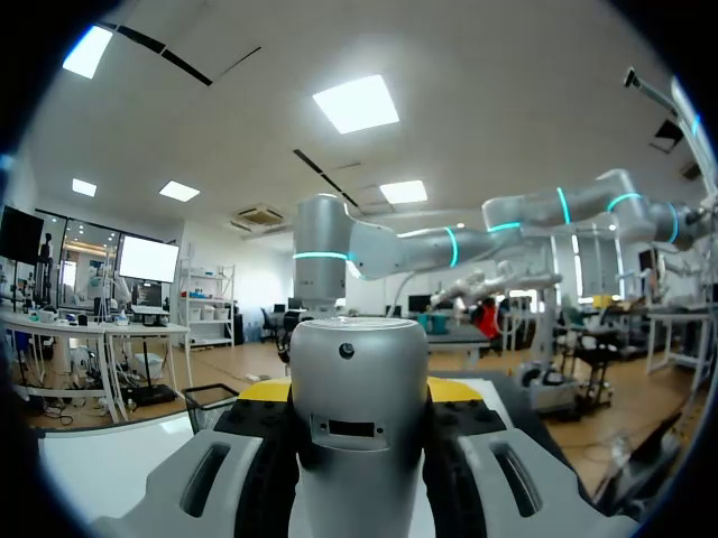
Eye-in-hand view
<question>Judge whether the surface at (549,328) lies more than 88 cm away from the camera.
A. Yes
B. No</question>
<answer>A</answer>
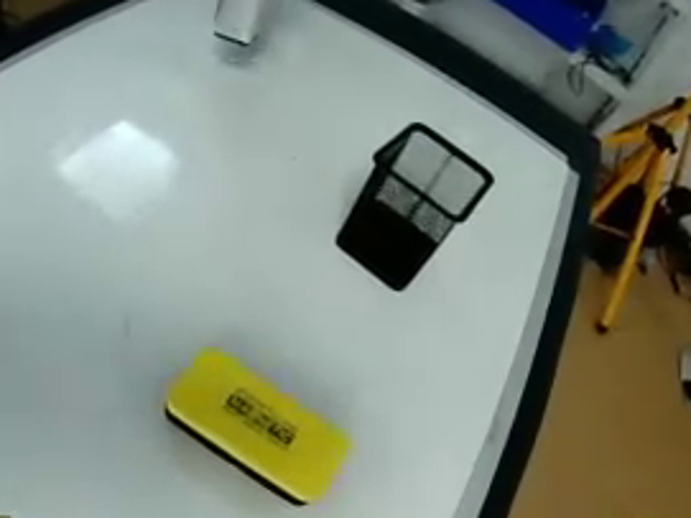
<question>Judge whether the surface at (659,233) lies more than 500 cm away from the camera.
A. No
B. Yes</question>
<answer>A</answer>
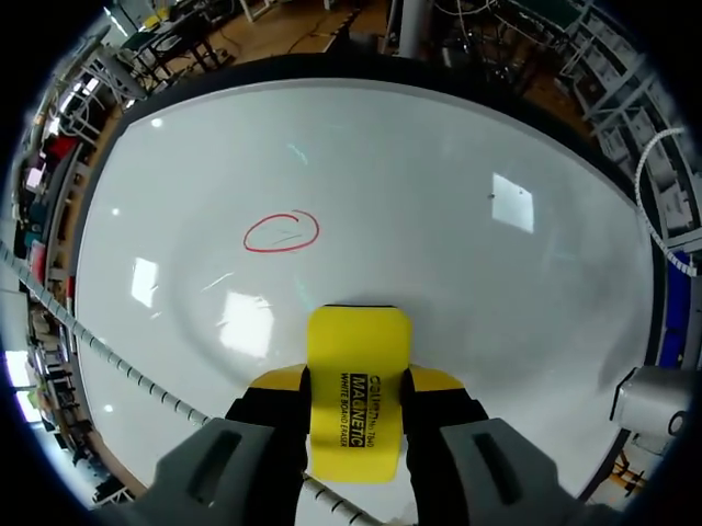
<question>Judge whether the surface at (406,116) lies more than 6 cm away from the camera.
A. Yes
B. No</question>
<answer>A</answer>
